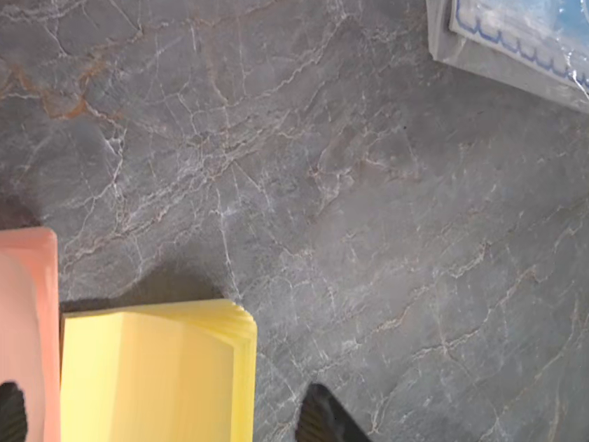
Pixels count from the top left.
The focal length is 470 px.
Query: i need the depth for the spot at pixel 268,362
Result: 23.9 cm.
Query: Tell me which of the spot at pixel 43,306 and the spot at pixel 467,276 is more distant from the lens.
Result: The spot at pixel 467,276.
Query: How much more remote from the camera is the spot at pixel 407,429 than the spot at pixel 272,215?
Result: 8.7 cm.
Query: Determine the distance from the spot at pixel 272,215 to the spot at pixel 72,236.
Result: 9.7 cm.
